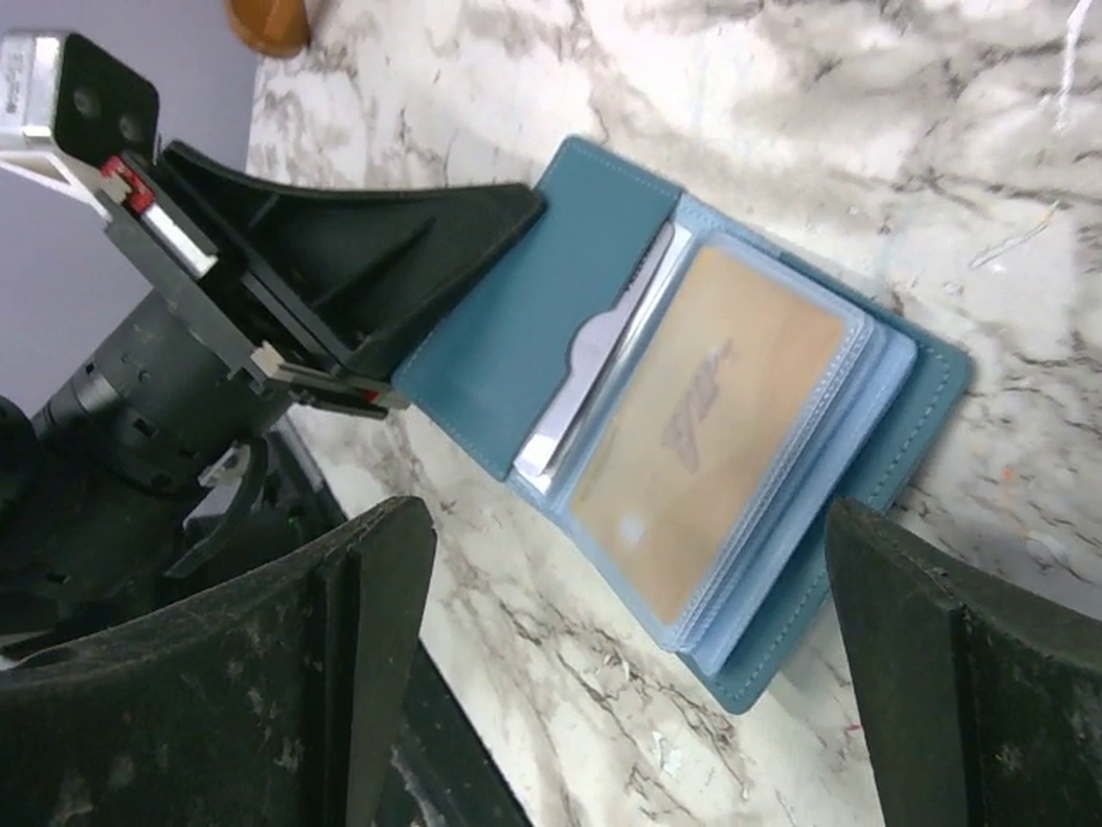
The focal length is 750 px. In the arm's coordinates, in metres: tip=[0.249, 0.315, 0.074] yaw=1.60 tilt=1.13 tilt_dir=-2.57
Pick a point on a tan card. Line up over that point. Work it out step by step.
Tan card: at (718, 414)
Going straight down, the gripper lands at: (756, 497)
Offset right in the image: about -0.013 m
Offset up in the image: about 0.020 m
Image right, in the arm's axes = (cos(yaw), sin(yaw)) = (cos(1.60), sin(1.60)) = (-0.029, 1.000)
Image up, in the arm's axes = (-sin(yaw), cos(yaw)) = (-1.000, -0.029)
Move = offset right * image right + offset up * image up = -0.013 * (-0.029, 1.000) + 0.020 * (-1.000, -0.029) = (-0.020, -0.014) m
New position = tip + move = (0.249, 0.315) + (-0.020, -0.014) = (0.229, 0.301) m
Distance to move = sqrt((-0.020)^2 + (-0.014)^2) = 0.024 m
Lined up to begin with (within 0.02 m)? 0.024 >= 0.02, so no
